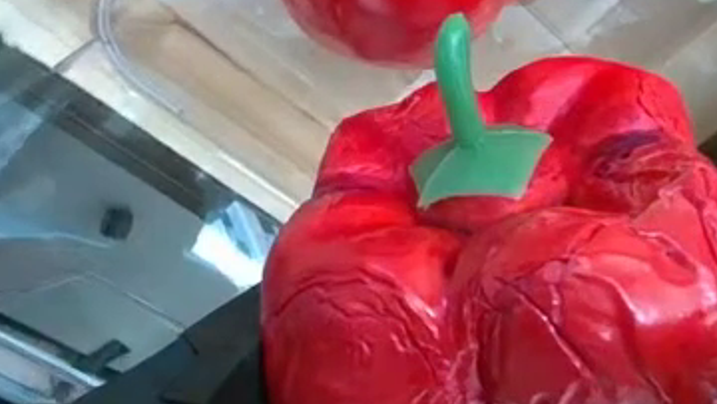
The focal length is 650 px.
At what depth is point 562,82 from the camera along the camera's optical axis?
9.8 cm

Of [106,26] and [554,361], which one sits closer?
[554,361]

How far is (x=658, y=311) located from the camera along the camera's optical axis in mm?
65

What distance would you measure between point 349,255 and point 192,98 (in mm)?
175

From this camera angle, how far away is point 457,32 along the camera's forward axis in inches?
3.52

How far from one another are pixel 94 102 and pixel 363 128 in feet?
0.56

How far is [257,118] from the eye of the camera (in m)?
0.24

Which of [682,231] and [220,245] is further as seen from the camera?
[220,245]

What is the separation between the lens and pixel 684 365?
0.215ft

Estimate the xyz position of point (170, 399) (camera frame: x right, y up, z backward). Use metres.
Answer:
(-0.018, -0.019, -0.066)

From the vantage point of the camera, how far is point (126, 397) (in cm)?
6.7

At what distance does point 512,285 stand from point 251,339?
0.03 m

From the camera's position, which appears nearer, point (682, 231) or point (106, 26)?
point (682, 231)

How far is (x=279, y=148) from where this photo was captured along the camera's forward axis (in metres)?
0.25

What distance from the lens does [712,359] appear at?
2.59 inches

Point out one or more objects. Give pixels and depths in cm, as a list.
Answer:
- red pepper [508, 315]: 6.9 cm

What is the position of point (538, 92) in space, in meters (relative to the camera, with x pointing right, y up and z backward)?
(0.028, 0.017, -0.099)
